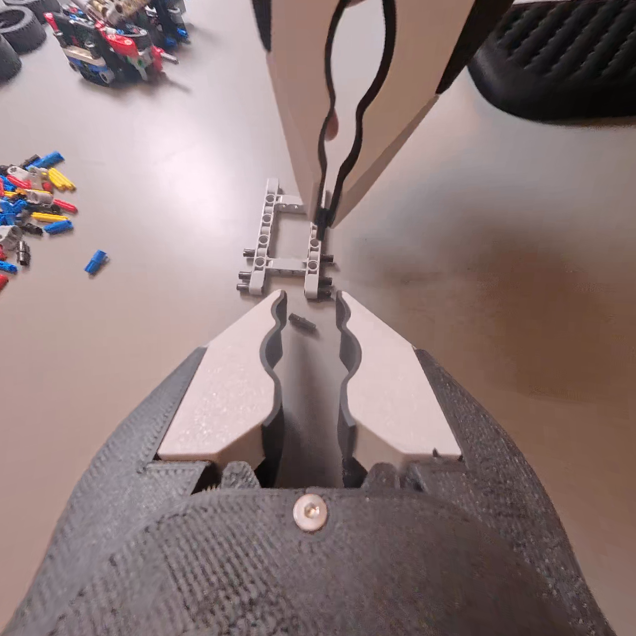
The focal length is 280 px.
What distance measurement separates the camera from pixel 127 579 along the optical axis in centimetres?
4.2

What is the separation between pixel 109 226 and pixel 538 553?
247mm

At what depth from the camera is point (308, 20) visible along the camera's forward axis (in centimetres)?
8.9

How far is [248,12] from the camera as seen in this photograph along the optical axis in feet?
0.91

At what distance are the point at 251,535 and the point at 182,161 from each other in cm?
23.9

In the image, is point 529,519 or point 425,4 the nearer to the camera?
point 529,519

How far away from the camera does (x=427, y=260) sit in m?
0.18

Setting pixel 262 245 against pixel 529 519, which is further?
pixel 262 245

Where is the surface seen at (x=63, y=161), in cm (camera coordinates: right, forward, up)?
(-19.0, 20.6, 11.7)

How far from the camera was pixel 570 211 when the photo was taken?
7.71 inches

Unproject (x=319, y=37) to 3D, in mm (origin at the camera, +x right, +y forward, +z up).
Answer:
(0, 91, 90)

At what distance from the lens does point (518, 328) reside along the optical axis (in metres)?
0.17

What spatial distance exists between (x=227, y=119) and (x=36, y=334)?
0.20 m

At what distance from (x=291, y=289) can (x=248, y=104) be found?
172 millimetres

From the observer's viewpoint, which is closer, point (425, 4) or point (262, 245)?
point (425, 4)

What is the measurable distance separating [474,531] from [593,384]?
0.16 metres

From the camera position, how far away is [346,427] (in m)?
0.07

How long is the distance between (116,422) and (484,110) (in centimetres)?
33.7

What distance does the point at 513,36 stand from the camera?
0.764 ft

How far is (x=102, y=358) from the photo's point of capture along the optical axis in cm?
15.5

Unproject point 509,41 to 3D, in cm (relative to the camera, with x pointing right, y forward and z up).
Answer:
(15.4, 23.2, 22.3)

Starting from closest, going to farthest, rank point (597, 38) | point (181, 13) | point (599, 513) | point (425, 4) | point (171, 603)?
1. point (171, 603)
2. point (425, 4)
3. point (599, 513)
4. point (597, 38)
5. point (181, 13)

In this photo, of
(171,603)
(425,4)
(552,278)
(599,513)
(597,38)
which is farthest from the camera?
(597,38)
